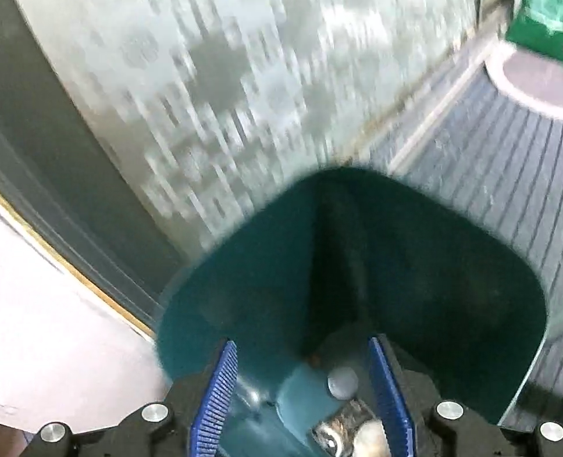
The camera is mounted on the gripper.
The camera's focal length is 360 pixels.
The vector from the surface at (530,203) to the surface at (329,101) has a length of 434 mm.
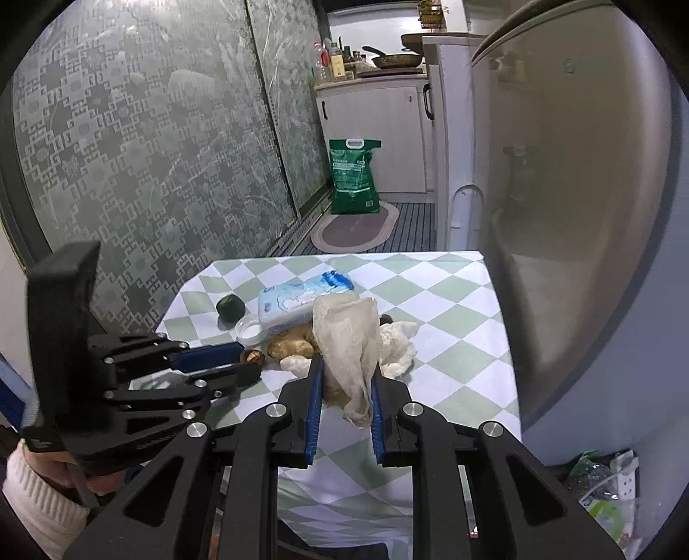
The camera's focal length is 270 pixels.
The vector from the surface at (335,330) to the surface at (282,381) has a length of 80 mm.
